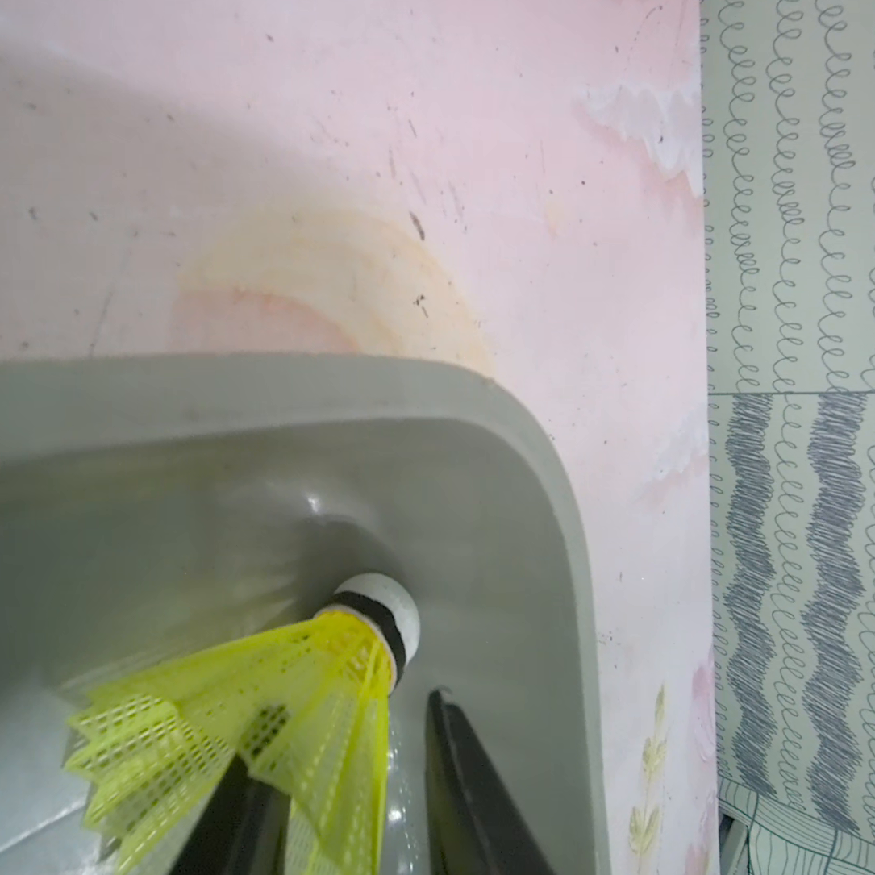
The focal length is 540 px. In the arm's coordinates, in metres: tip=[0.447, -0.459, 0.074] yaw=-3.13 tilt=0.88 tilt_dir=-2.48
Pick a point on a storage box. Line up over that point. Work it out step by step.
Storage box: at (97, 431)
Where the gripper would land: (333, 725)
Gap right in the image ≈ -0.048 m
Gap up in the image ≈ 0.050 m
Image right, in the arm's axes = (cos(yaw), sin(yaw)) = (cos(-3.13), sin(-3.13)) = (-1.000, -0.012)
Image up, in the arm's axes = (-sin(yaw), cos(yaw)) = (0.012, -1.000)
Move = gap right * image right + gap up * image up = -0.048 * (-1.000, -0.012) + 0.050 * (0.012, -1.000) = (0.049, -0.049) m
Goal = tip + move = (0.447, -0.459) + (0.049, -0.049) = (0.496, -0.508) m
Length of the move = sqrt(0.049^2 + (-0.049)^2) = 0.069 m
Already lined up (within 0.02 m)? 0.069 >= 0.02, so no
